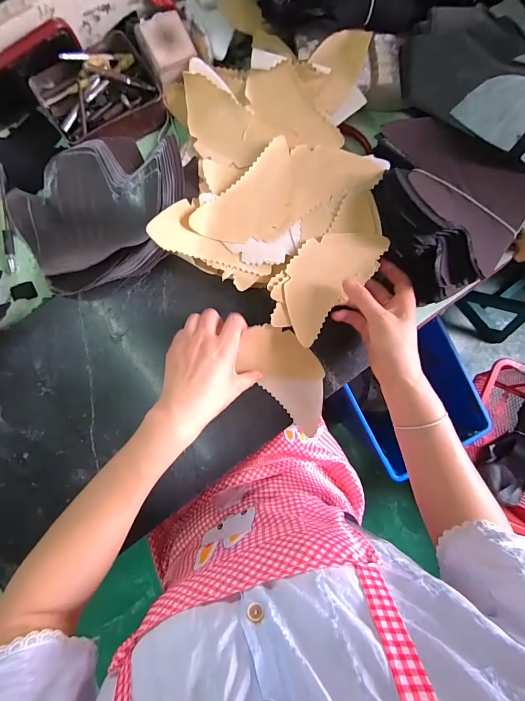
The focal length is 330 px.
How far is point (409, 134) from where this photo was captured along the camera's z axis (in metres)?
0.40

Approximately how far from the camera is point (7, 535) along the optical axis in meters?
0.40

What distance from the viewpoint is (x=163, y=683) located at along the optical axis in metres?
0.20

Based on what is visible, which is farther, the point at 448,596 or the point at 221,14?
the point at 221,14

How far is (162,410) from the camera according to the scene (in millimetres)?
310

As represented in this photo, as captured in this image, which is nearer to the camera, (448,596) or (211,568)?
(448,596)

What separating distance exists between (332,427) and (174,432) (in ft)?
3.27

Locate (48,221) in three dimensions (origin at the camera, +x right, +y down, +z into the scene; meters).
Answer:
(-0.262, -0.158, 0.407)

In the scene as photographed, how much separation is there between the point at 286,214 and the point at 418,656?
395 millimetres

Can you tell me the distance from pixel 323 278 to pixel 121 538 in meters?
0.34

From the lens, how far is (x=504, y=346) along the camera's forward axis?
4.208 ft

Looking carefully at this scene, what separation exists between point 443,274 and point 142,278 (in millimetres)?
349

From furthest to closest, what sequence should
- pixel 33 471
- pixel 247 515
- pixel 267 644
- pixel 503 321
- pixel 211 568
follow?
pixel 503 321
pixel 33 471
pixel 247 515
pixel 211 568
pixel 267 644

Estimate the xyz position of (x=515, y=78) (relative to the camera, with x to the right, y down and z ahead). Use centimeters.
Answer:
(26.3, -28.3, 34.7)

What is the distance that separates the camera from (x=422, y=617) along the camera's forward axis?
0.701 feet

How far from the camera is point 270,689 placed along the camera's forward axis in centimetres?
19.0

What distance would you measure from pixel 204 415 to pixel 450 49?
47.0cm

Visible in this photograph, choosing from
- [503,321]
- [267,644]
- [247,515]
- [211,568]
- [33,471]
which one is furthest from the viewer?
[503,321]

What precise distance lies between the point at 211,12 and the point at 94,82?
0.550ft

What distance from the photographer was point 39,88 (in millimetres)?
398

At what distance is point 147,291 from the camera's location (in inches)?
16.07

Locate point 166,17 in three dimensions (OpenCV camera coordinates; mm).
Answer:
(-109, -377, 377)

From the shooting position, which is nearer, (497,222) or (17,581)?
(17,581)
